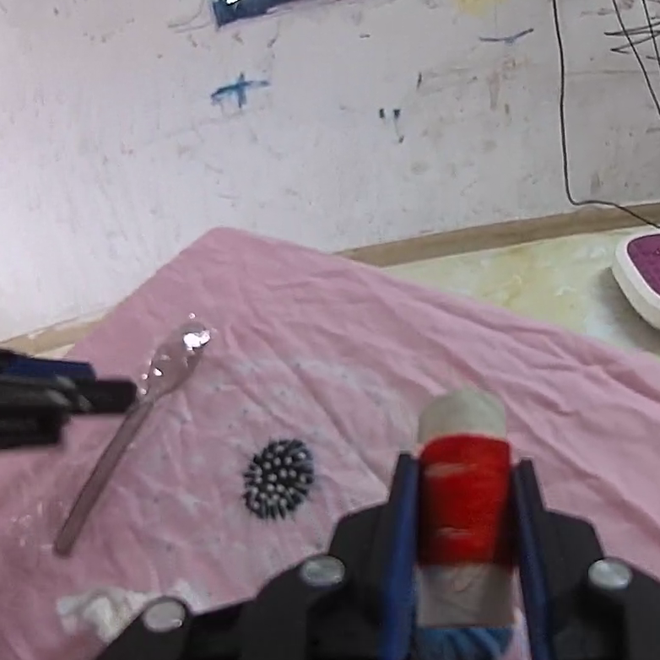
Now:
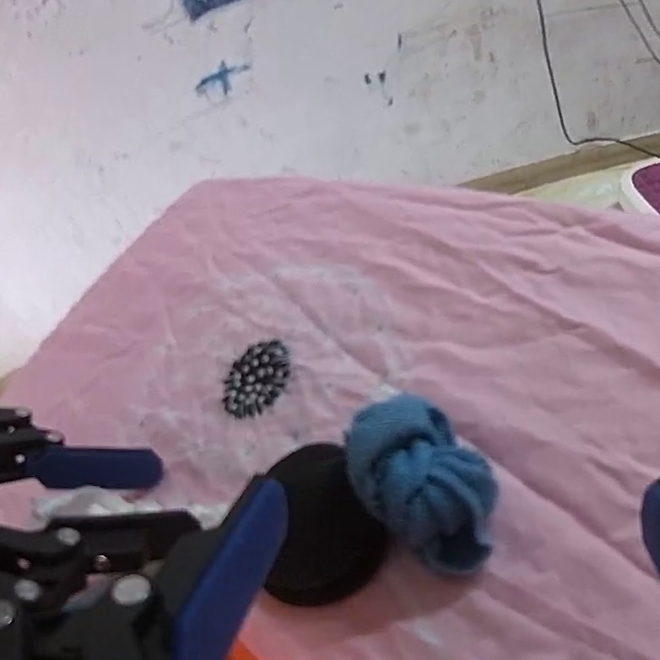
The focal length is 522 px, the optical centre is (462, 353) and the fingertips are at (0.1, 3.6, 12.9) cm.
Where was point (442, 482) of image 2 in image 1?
[472, 633]
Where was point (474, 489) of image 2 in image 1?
[497, 638]
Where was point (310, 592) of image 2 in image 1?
out of view
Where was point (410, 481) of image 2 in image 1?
[445, 631]
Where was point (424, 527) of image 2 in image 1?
out of view
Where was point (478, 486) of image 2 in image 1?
[501, 636]
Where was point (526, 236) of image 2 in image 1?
[547, 370]
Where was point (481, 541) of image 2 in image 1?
out of view
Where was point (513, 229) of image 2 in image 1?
[536, 360]
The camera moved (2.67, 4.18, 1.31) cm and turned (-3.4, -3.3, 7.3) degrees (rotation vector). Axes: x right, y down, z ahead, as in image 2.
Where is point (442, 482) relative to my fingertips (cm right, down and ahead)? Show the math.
Match in image 1: (472, 633)
Lens distortion: too large to triangulate
Depth by eye ≈ 13.6 cm
Right of the camera = (x − centre x) × depth / focal length = (442 − 462) × 13.6 / 522 = -0.5 cm
Down from the camera = (y − centre y) × depth / focal length = (482 − 353) × 13.6 / 522 = 3.4 cm
Offset = (right, down, depth) − fingertips = (-0.5, 3.4, 13.6) − (0.1, 3.6, 12.9) = (-0.6, -0.2, 0.7) cm
Between the fingers? maybe
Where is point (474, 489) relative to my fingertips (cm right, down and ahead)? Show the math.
Match in image 1: (497, 638)
Lens distortion: too large to triangulate
Depth by eye ≈ 13.7 cm
Right of the camera = (x − centre x) × depth / focal length = (474 − 462) × 13.7 / 522 = 0.3 cm
Down from the camera = (y − centre y) × depth / focal length = (489 − 353) × 13.7 / 522 = 3.6 cm
Offset = (right, down, depth) − fingertips = (0.3, 3.6, 13.7) − (0.1, 3.6, 12.9) = (0.2, 0.0, 0.8) cm
Between the fingers? maybe
